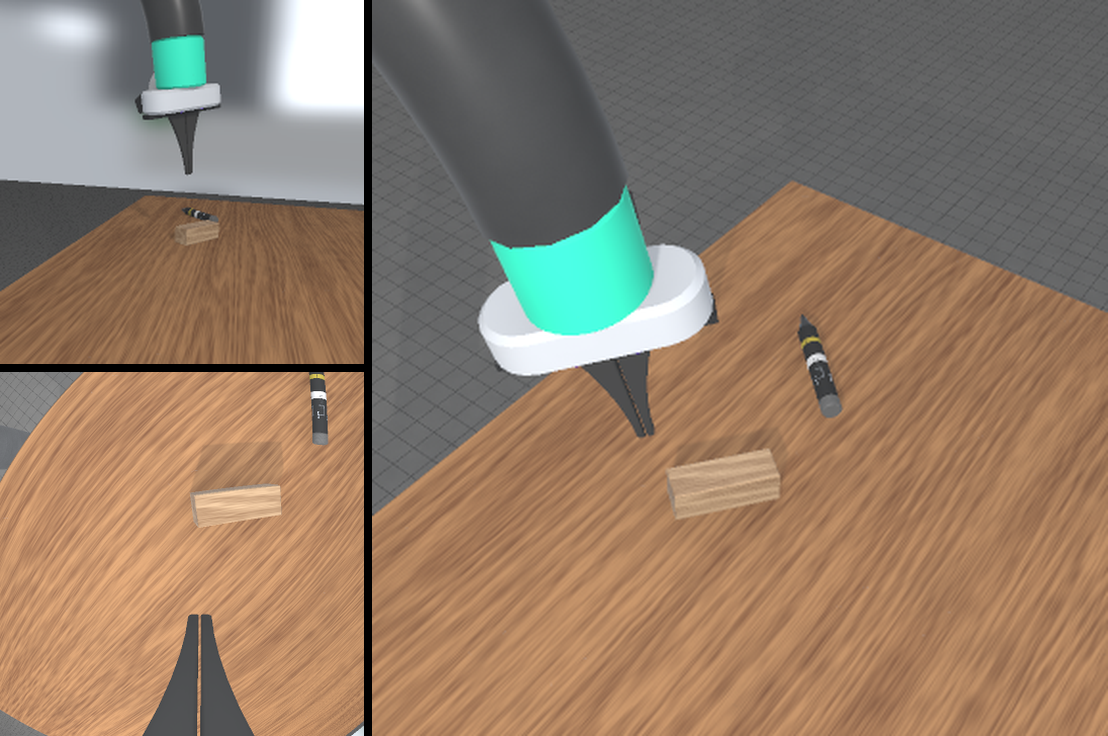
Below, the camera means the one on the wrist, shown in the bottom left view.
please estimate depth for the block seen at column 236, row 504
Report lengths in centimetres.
Around 19.3 cm.
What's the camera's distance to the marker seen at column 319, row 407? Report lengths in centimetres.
Looks like 18.0 cm.
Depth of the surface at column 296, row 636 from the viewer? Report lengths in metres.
Around 0.290 m.
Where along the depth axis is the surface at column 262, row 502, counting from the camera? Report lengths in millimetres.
That's 194 mm.
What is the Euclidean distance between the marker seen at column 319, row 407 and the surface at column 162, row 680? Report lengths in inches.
roughly 14.6 in
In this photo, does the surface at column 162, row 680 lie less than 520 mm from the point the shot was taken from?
Yes.
